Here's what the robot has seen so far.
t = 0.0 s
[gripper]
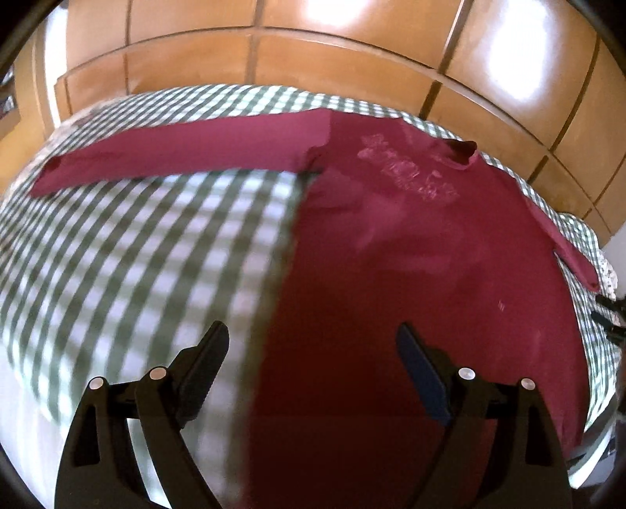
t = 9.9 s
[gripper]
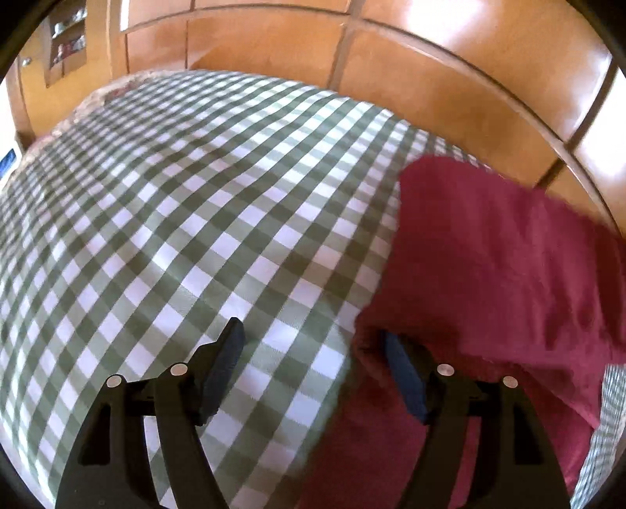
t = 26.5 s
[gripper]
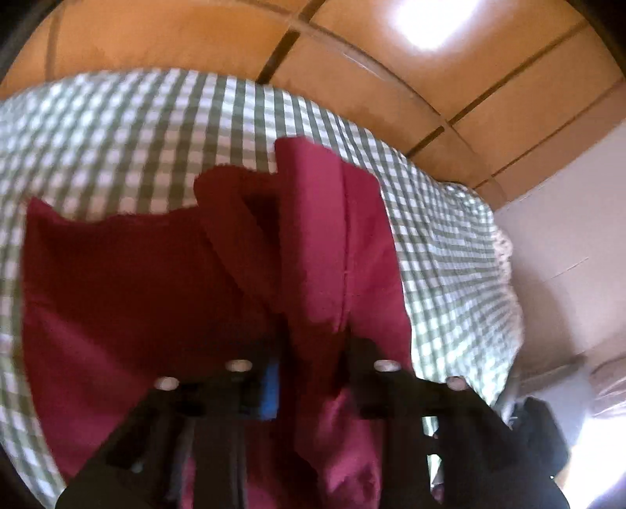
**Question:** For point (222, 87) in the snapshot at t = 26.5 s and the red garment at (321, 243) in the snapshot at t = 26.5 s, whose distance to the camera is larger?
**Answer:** point (222, 87) in the snapshot at t = 26.5 s

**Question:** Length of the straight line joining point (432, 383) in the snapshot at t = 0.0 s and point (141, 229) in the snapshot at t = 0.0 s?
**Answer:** about 244 mm

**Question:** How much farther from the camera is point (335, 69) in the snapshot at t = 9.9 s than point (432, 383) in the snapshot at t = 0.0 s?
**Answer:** 232 mm

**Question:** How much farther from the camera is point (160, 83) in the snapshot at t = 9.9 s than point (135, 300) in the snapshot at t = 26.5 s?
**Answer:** 167 mm

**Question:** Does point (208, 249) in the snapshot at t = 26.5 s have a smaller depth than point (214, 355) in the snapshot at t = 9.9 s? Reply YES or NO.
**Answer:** NO

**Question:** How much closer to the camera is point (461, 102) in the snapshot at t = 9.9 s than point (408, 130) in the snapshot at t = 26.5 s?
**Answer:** 211 mm

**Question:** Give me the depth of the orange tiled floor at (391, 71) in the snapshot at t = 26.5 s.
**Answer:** about 310 mm

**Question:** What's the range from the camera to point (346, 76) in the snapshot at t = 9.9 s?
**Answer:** about 307 mm

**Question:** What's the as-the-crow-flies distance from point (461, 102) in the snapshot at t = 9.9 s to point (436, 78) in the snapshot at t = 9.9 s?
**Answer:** about 52 mm

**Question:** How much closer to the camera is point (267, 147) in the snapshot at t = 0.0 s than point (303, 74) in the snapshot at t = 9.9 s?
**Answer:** 84 mm

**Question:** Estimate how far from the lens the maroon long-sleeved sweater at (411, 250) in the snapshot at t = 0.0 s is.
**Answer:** about 194 mm

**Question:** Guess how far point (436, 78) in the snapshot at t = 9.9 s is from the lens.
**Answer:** about 244 mm

